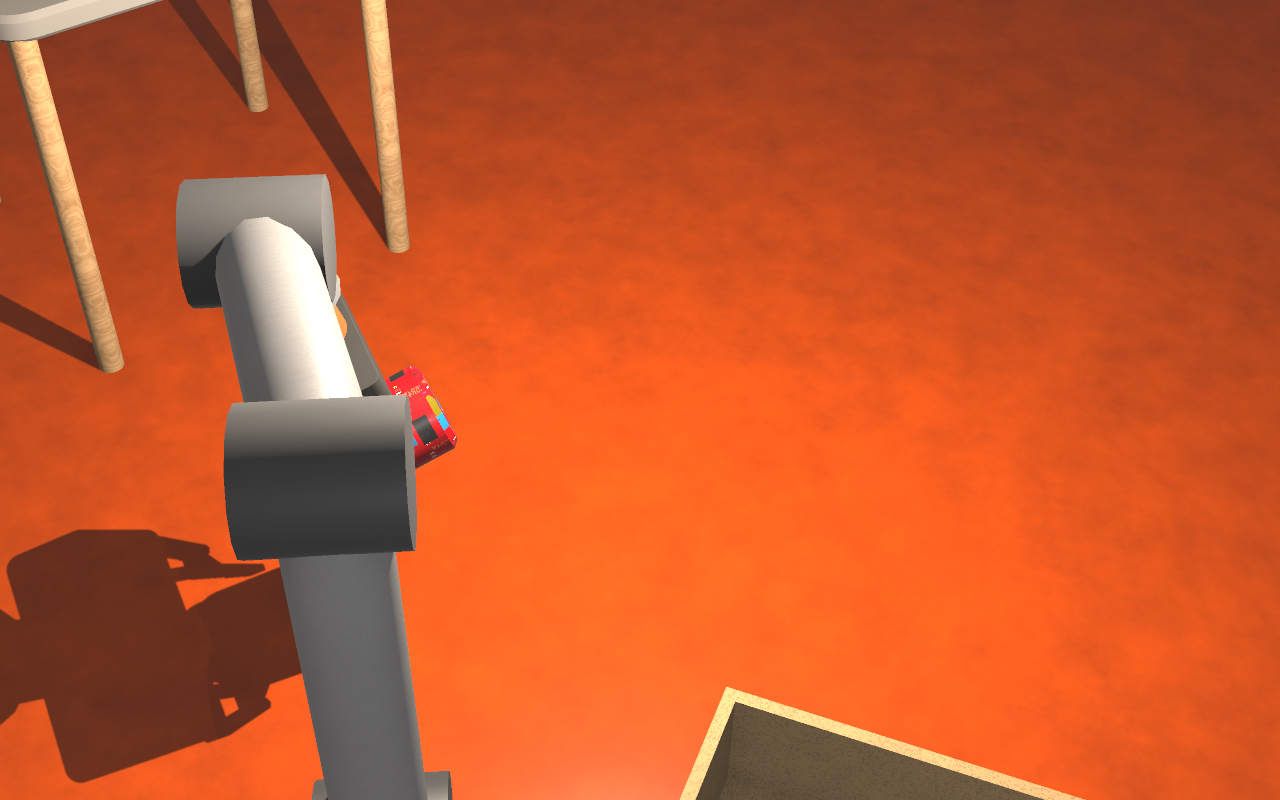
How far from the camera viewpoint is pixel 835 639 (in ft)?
5.261

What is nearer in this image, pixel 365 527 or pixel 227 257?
pixel 365 527

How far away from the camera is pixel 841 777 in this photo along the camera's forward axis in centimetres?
141.9

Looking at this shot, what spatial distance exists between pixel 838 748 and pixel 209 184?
27.40 inches

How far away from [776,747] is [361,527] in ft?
1.958

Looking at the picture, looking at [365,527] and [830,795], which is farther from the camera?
[830,795]

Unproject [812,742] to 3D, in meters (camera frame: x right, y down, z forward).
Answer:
(0.149, 0.295, 1.401)

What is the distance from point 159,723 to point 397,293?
2.116 feet

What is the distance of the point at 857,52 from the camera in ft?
7.830

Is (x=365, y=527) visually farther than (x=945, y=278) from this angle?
No

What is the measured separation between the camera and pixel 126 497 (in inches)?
67.77

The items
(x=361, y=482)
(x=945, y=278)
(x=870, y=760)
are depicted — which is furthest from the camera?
(x=945, y=278)

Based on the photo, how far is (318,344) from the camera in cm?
104.8

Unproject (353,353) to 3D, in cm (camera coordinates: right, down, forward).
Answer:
(-22.9, -3.7, 129.8)

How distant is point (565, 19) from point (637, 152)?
1.170 ft

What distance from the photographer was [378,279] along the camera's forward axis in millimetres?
1990

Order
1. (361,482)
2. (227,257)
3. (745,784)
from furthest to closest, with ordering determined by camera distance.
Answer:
(745,784), (227,257), (361,482)

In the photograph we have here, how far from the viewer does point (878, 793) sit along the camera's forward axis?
1.415 metres

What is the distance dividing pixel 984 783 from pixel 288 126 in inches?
53.15

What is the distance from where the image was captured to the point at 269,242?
1149 mm

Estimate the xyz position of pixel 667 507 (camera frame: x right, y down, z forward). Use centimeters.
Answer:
(2.9, 11.4, 172.6)

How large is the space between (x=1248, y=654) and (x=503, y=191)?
42.25 inches

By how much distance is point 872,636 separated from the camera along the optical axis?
5.273 ft
